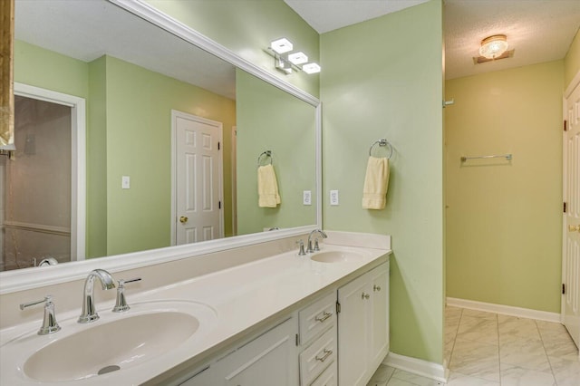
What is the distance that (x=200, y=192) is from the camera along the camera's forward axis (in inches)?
61.1

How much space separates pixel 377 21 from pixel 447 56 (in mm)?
1028

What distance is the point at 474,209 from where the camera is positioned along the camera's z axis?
324cm

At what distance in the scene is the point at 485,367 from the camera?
2.17 meters

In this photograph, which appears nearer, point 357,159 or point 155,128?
point 155,128

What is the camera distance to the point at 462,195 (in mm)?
3293

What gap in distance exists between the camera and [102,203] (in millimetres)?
1176

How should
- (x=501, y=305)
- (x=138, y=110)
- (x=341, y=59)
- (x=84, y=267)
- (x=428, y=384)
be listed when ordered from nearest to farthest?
(x=84, y=267)
(x=138, y=110)
(x=428, y=384)
(x=341, y=59)
(x=501, y=305)

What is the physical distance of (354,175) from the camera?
7.71 feet

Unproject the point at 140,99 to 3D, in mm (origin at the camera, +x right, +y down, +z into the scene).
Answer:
(-622, -391, 1292)

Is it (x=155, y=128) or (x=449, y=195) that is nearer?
(x=155, y=128)

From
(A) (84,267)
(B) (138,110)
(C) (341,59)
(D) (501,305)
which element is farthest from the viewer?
(D) (501,305)

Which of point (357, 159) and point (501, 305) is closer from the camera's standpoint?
point (357, 159)

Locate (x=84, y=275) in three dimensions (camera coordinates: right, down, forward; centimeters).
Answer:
(-71, 29, 107)

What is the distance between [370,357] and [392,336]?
18.0 inches

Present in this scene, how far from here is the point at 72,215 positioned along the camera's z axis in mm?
1089

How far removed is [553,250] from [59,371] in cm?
374

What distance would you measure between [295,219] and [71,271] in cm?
146

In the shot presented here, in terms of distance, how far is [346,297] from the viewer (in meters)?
1.57

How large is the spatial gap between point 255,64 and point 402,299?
6.04 feet

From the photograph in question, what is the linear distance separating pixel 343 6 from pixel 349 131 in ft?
2.81

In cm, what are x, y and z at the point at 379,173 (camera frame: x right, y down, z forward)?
(62, -13, 214)

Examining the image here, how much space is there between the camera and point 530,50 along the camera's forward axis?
2705mm
